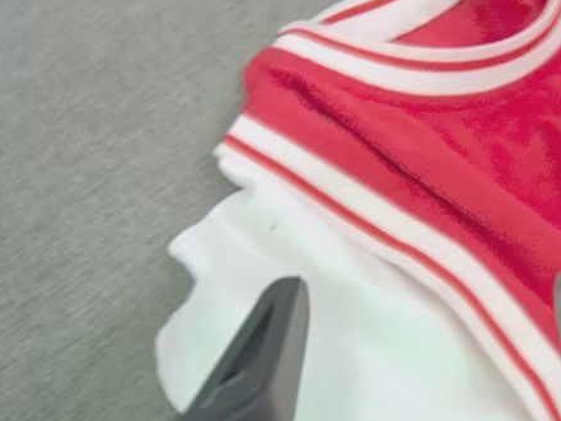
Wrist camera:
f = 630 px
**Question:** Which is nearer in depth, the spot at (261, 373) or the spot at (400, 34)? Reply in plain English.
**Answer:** The spot at (261, 373), by the look of it.

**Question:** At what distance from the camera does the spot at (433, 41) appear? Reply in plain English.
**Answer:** Roughly 23.3 centimeters.

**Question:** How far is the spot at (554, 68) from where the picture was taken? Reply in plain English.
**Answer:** Estimated at 21.8 centimeters.

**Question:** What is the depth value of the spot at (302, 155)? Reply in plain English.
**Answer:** That's 21.9 centimeters.

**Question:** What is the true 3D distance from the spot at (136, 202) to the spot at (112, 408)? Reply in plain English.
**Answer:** Roughly 6.8 centimeters.

